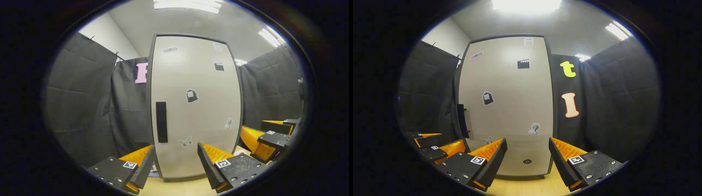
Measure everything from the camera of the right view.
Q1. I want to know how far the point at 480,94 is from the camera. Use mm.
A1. About 272mm

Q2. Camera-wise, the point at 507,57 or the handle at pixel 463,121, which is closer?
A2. The handle at pixel 463,121

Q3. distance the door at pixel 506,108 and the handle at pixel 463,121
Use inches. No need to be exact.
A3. About 7in

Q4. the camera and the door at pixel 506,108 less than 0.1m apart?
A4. No

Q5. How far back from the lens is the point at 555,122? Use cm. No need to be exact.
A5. About 28cm

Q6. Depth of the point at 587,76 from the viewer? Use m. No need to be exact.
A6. About 0.72m

